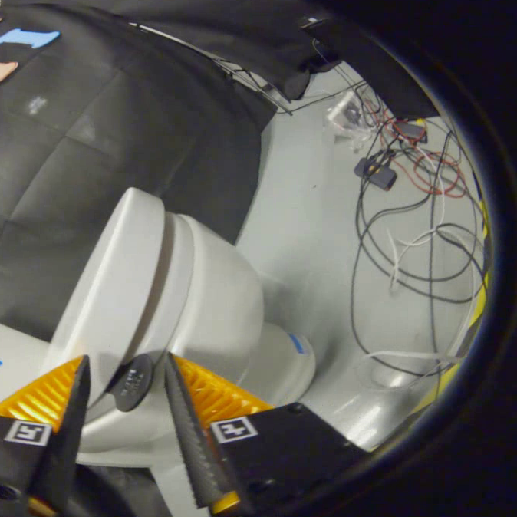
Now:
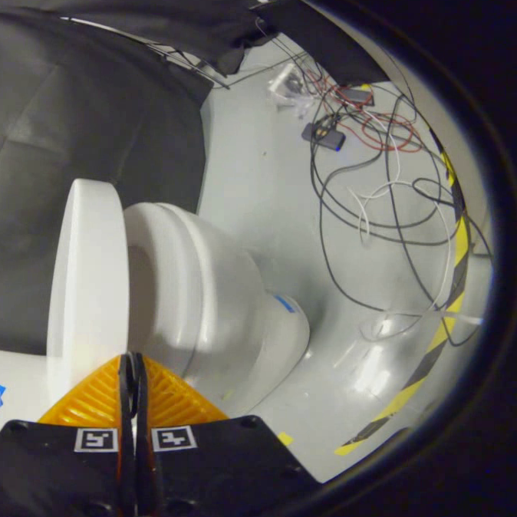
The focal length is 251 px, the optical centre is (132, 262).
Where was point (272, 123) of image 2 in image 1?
[328, 155]
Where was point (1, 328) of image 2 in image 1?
[22, 309]
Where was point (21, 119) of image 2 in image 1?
[81, 118]
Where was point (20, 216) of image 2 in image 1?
[65, 210]
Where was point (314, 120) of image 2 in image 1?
[369, 154]
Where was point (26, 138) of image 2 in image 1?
[83, 137]
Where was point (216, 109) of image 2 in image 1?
[276, 135]
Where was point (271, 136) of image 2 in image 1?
[324, 169]
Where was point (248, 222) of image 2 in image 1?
[285, 253]
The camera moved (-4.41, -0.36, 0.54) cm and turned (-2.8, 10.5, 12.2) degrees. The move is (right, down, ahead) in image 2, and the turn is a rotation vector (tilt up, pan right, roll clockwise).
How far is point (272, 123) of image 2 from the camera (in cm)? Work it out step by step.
In image 1: (328, 155)
Lens distortion: too large to triangulate
Depth by eye ≈ 55.2 cm
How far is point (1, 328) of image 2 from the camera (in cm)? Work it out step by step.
In image 1: (22, 309)
Lens distortion: too large to triangulate
Depth by eye ≈ 64.9 cm
